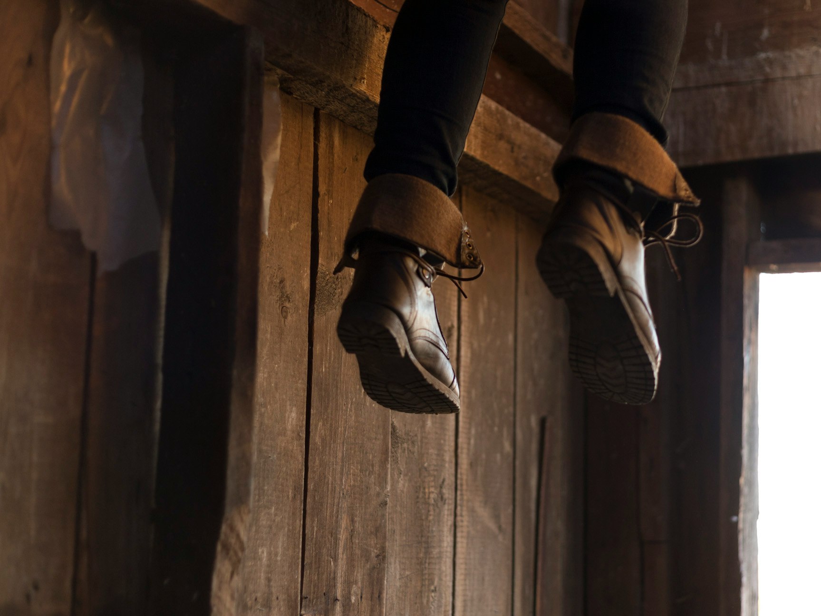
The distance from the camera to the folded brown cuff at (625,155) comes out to 1.3 m.
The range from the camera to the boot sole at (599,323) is 1.3 m.
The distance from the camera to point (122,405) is 1.3 m.
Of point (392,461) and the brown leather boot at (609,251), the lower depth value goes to the brown leather boot at (609,251).
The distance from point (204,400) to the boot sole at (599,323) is 0.4 m.
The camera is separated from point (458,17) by 1.3 m.
